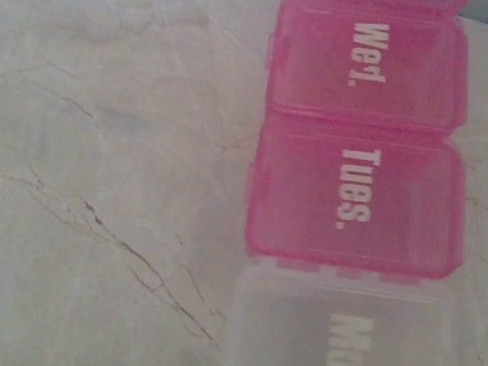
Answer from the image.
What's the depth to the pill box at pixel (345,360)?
85 mm
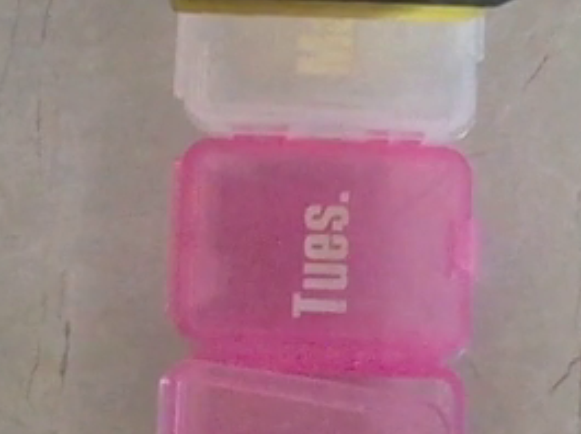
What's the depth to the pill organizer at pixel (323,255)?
112 mm
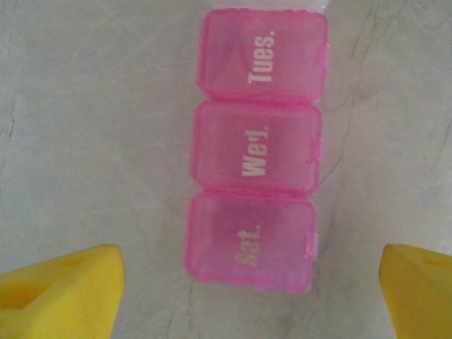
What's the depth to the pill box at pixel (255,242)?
100 mm
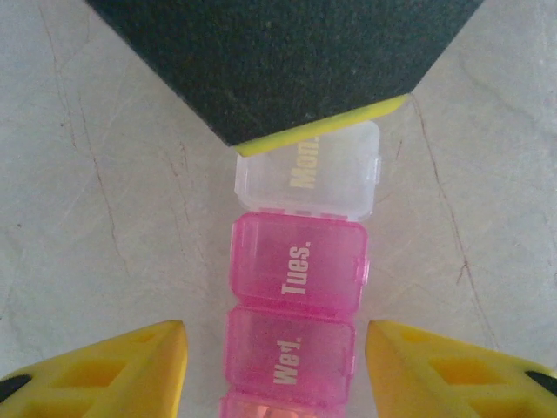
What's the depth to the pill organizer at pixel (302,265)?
100 mm
